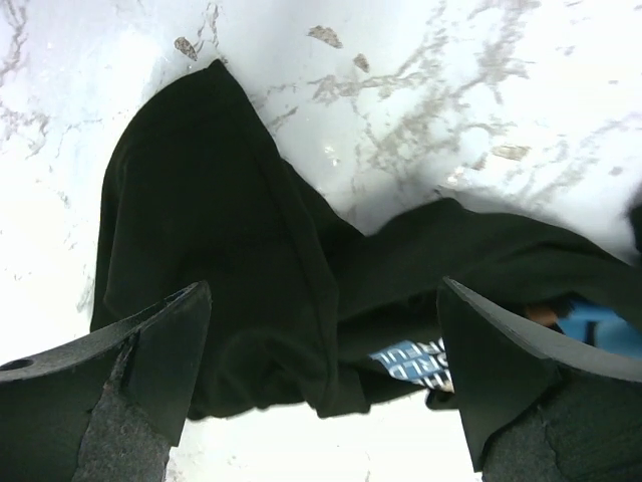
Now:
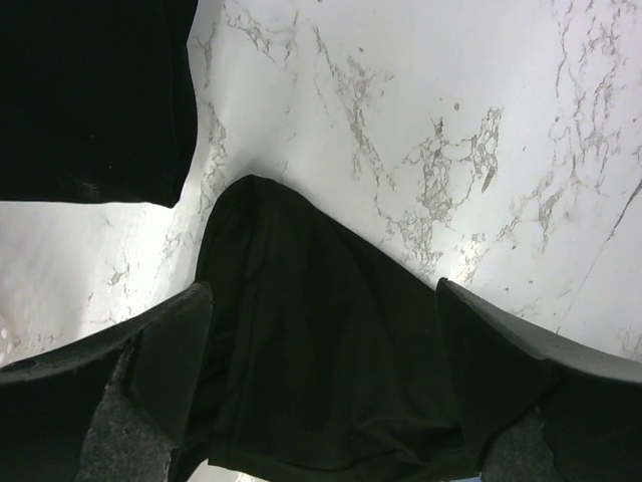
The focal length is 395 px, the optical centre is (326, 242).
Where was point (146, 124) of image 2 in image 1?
out of view
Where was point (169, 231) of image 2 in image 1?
out of view
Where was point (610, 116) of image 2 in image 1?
out of view
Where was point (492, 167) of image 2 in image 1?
out of view
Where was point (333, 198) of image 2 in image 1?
out of view
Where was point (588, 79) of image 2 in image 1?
out of view
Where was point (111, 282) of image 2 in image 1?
out of view
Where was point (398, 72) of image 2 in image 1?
out of view
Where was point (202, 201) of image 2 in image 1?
out of view
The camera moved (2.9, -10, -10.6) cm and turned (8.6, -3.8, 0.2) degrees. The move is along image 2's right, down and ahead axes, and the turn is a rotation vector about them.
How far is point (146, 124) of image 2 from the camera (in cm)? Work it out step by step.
Same point in image 1: out of view, so can't triangulate
Depth by eye ~ 18.8 cm
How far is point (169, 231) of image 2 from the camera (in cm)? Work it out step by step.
Same point in image 1: out of view, so can't triangulate
Depth by eye ~ 26.6 cm
